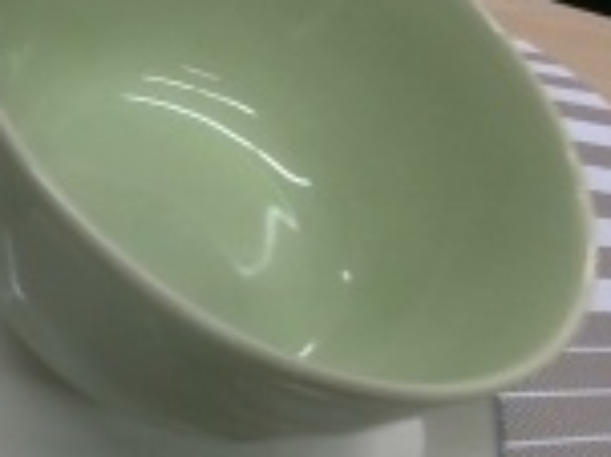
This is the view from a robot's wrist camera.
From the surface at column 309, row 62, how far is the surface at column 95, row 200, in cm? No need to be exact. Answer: roughly 6 cm
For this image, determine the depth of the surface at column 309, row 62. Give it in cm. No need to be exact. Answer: roughly 20 cm
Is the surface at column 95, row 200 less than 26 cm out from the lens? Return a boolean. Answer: true
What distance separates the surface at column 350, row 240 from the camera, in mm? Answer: roughly 206 mm
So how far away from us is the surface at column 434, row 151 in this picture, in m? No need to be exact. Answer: roughly 0.20 m
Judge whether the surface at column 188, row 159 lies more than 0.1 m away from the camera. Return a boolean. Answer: true
